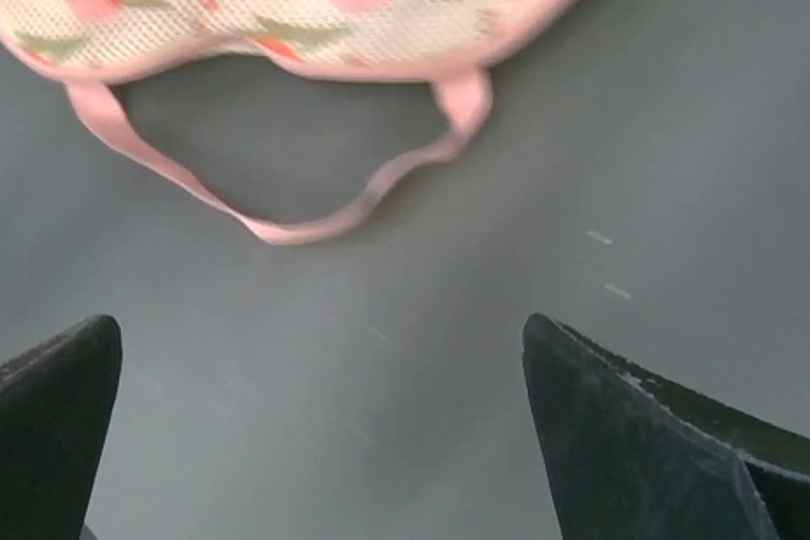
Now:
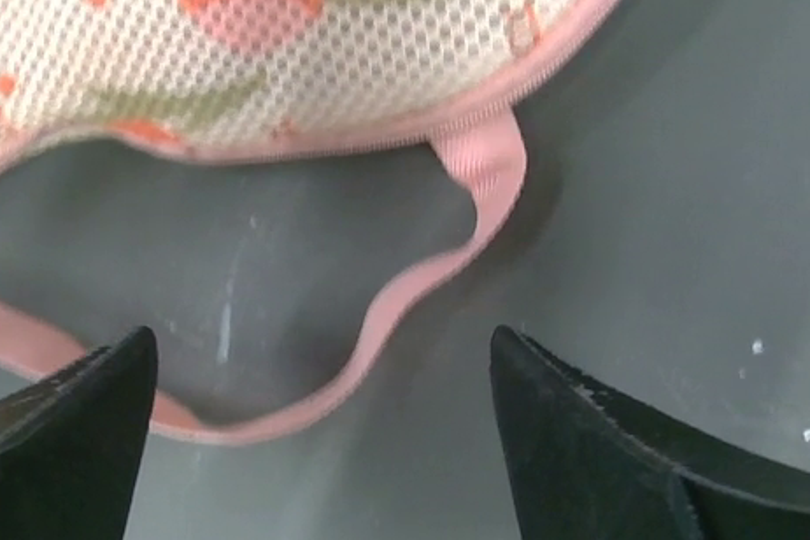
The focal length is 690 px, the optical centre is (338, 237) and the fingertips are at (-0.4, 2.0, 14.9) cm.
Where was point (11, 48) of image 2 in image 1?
out of view
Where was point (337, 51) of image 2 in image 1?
[394, 20]
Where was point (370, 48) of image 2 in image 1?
[412, 21]
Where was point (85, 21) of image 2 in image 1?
out of view
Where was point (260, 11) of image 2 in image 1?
out of view
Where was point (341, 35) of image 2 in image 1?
[398, 11]
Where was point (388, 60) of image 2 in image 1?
[420, 29]
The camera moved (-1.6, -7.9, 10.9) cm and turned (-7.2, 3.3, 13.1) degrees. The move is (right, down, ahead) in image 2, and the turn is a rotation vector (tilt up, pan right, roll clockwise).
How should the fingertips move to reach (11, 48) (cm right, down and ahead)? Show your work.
Same point in image 1: out of view, so can't triangulate
Estimated depth ≈ 15.5 cm
Right of the camera = (x - centre x) · depth / focal length = (11 - 338) · 15.5 / 690 = -7.3 cm
Down from the camera = (y - centre y) · depth / focal length = (48 - 237) · 15.5 / 690 = -4.2 cm
From the fingertips = (right, down, depth) - fingertips = (-7.3, -4.2, 15.5) - (-0.4, 2.0, 14.9) = (-6.9, -6.2, 0.6) cm
Is that point where the fingertips would close? no
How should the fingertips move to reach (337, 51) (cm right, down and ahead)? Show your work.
Same point in image 1: (394, 20)
Lens distortion: small
Without the rotation = (394, 20) rotated by (7.2, -3.3, -13.1) degrees = (293, -82)
Disparity in y = -82 - 51 = -133 px
Pixels from centre = -82 - 237 = -319 px
Depth = (focal length · move down - pixels from centre · move ahead) / disparity = (690 · (-7.9) - (-319) · 10.9) / (-133) = (-5451 - (-3477.1)) / (-133) = -1973.9 / (-133) = 14.8 cm
Right of the camera = (x - centre x) · depth / focal length = (337 - 338) · 14.8 / 690 = 0.0 cm
Down from the camera = (y - centre y) · depth / focal length = (51 - 237) · 14.8 / 690 = -4.0 cm
From the fingertips = (right, down, depth) - fingertips = (0.0, -4.0, 14.8) - (-0.4, 2.0, 14.9) = (0.4, -6.0, -0.1) cm
Is that point where the fingertips would close? no
